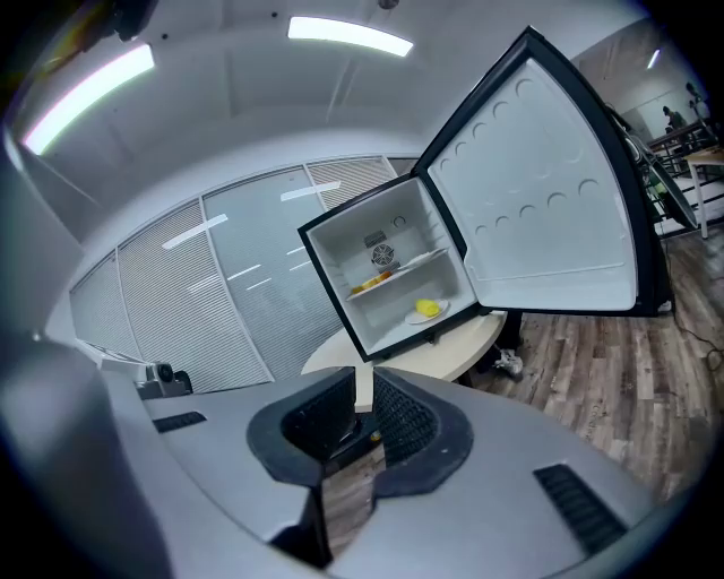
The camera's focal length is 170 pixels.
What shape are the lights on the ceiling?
They are long, narrow strips that look slightly curved in this view.
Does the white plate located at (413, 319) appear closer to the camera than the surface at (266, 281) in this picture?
yes
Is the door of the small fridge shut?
No, it isn't.
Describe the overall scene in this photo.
A wide-angle, tilted view shows an indoor room with glass partitions with blinds, long ceiling lights and a wood-look floor. A small fridge with its door open sits on a pale table, with a few items inside. The grey and black jaws of a gripper fill the bottom of the view.
